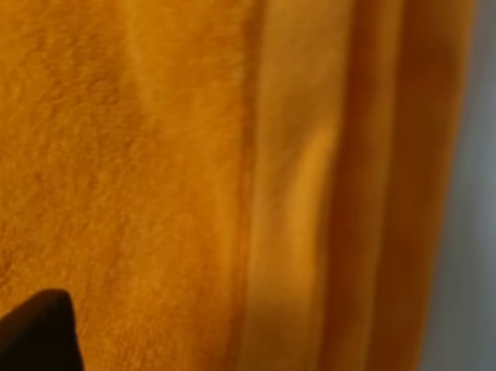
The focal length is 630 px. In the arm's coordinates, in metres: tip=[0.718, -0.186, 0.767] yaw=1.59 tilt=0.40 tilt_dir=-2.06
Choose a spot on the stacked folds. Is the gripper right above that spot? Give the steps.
Stacked folds: at (311, 154)
Going straight down, the gripper lands at: (331, 281)
Gap right in the picture ≈ -0.004 m
Gap up in the picture ≈ 0.026 m
Picture right, in the arm's axes = (cos(yaw), sin(yaw)) = (cos(1.59), sin(1.59)) = (-0.019, 1.000)
Picture up, in the arm's axes = (-sin(yaw), cos(yaw)) = (-1.000, -0.019)
Move = gap right · picture right + gap up · picture up = -0.004 · (-0.019, 1.000) + 0.026 · (-1.000, -0.019) = (-0.026, -0.004) m
Goal = tip + move = (0.718, -0.186) + (-0.026, -0.004) = (0.692, -0.190) m
Distance to move = √((-0.026)² + (-0.004)²) = 0.026 m
Lined up (within 0.02 m)? 0.026 ≥ 0.02, so no
